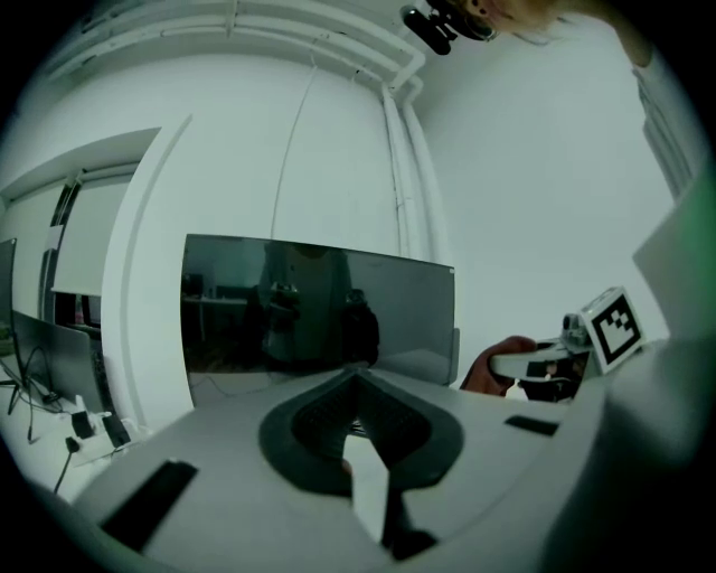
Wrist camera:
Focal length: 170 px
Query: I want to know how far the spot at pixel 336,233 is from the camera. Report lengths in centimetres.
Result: The estimated depth of the spot at pixel 336,233 from the camera is 59.8cm.
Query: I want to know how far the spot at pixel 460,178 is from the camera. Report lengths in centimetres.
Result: The estimated depth of the spot at pixel 460,178 from the camera is 85.5cm.
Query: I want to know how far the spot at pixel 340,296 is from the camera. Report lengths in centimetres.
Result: The estimated depth of the spot at pixel 340,296 from the camera is 30.4cm.
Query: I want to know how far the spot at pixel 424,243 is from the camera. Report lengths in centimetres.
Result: The estimated depth of the spot at pixel 424,243 from the camera is 81.1cm.
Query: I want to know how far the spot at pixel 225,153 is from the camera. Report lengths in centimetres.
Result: The estimated depth of the spot at pixel 225,153 from the camera is 42.7cm.
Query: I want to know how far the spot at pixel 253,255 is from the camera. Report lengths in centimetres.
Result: The estimated depth of the spot at pixel 253,255 from the camera is 24.6cm.
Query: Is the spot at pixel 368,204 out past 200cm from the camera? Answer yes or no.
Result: No.
